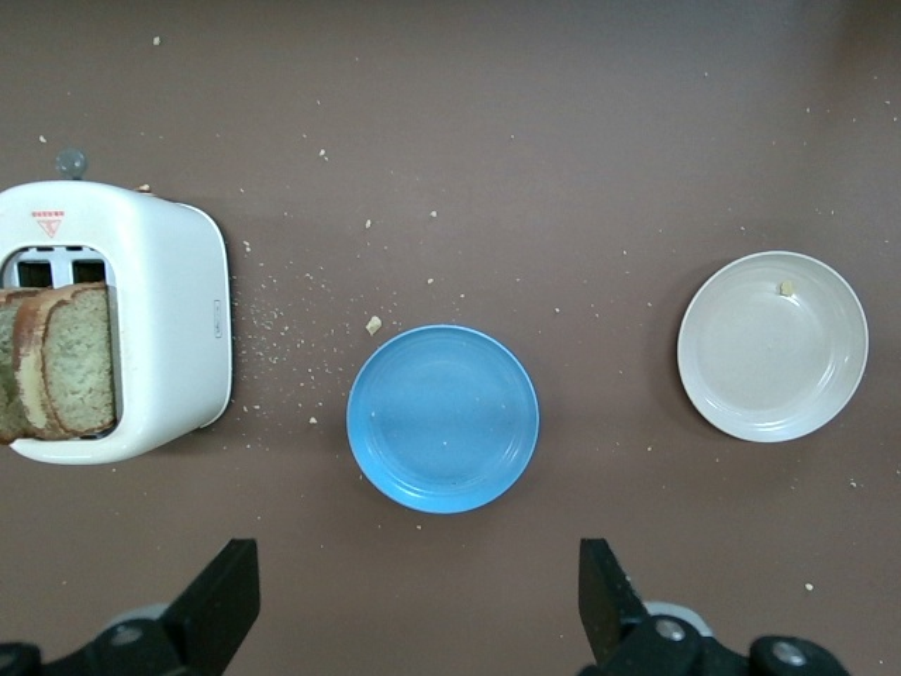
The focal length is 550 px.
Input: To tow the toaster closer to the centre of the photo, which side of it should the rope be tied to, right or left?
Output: Right.
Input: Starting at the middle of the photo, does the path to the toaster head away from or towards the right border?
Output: Away from.
